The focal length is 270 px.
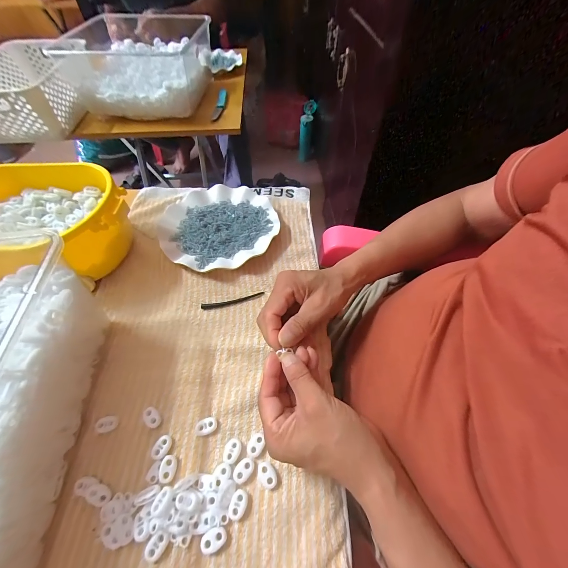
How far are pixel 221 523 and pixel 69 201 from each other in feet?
1.512

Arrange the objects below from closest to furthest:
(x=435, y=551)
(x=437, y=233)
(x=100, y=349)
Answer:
(x=435, y=551) < (x=100, y=349) < (x=437, y=233)

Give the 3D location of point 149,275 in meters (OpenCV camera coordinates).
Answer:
(-0.199, -0.012, 0.399)

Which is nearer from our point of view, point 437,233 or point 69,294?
point 69,294

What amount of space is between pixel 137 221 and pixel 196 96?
0.468 metres

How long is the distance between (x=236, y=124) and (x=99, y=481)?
72.6cm

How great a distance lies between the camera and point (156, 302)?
37.1 centimetres

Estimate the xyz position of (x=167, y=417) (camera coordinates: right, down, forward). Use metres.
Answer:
(-0.126, 0.145, 0.291)

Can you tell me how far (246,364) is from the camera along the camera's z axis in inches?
12.76

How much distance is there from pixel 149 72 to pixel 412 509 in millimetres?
959

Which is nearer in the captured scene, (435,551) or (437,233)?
(435,551)

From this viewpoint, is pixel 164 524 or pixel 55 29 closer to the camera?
pixel 164 524

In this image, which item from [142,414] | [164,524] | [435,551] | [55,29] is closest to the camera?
[435,551]

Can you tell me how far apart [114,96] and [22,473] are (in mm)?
732

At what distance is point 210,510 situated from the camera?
24.4 centimetres

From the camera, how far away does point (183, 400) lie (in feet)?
0.991

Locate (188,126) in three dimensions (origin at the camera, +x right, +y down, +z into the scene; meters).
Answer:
(-0.233, -0.385, 0.660)

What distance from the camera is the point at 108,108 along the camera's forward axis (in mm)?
640

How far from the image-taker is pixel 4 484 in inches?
7.61

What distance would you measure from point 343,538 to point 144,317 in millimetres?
322

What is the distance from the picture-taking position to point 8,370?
0.704 ft

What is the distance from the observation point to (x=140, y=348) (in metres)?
0.336

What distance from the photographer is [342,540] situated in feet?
0.775
